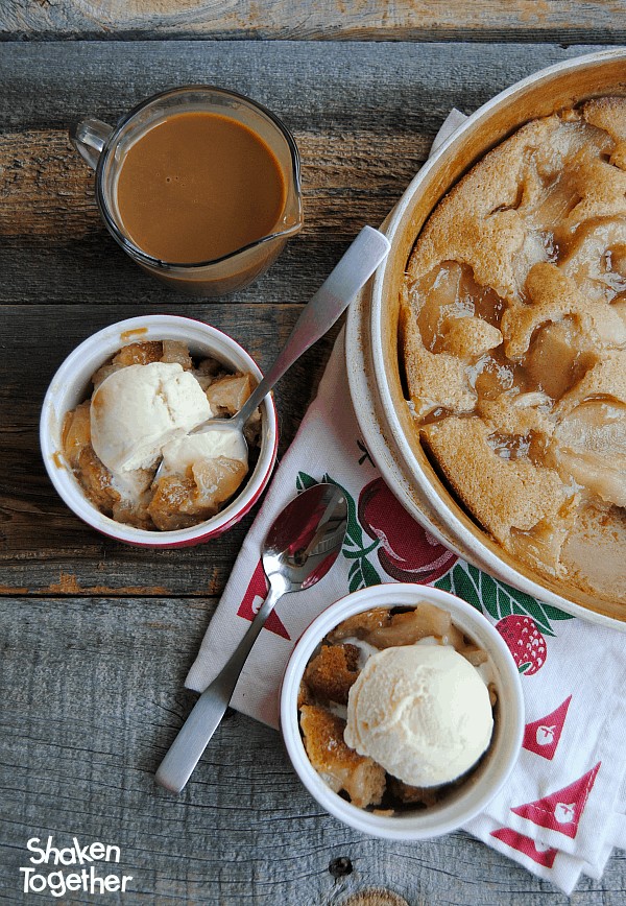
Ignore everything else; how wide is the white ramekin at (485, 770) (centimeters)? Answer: 10 cm
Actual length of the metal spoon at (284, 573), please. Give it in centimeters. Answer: 15 cm
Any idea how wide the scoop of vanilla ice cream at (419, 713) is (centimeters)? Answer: 6 cm
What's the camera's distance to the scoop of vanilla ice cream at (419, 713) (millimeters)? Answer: 423 mm
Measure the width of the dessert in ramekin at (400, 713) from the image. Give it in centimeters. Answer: 10 cm
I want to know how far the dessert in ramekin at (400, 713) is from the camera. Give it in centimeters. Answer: 42 cm
